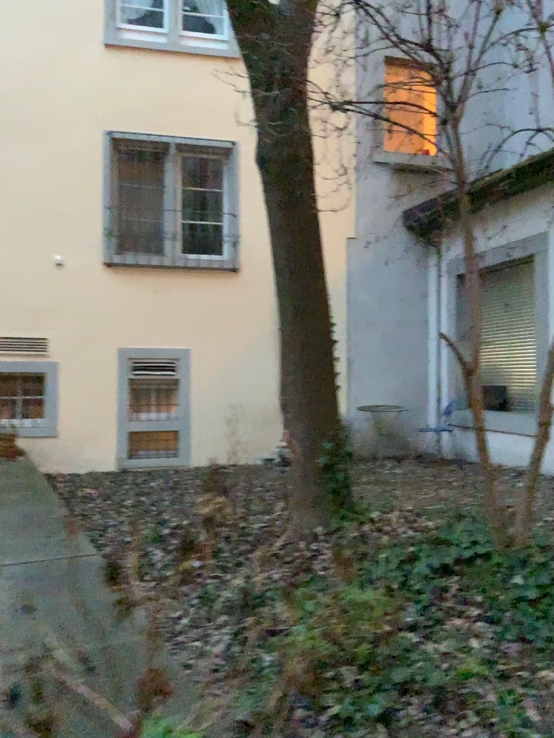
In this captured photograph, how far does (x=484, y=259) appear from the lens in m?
3.71

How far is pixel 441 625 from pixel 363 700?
0.59 metres

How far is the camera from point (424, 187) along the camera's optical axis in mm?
3826

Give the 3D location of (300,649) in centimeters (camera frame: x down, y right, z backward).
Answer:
(105, 9, -223)

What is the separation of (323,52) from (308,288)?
4.22 ft

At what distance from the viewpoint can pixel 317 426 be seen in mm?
3678

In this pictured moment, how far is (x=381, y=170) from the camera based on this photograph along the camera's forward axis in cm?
365

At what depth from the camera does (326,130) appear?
3527 millimetres

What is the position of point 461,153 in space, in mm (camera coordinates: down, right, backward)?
(-1195, 1066, -3521)

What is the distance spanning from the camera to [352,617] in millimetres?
2553

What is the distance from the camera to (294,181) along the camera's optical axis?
11.8 ft

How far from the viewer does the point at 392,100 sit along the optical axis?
2504 millimetres

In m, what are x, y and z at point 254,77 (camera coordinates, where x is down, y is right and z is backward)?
(-1.40, -0.11, -3.04)

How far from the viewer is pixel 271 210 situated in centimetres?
372

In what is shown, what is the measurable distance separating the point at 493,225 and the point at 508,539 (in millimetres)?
1798

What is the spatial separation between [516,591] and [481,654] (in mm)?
479

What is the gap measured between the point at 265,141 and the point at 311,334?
114 cm

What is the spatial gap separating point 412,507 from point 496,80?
227cm
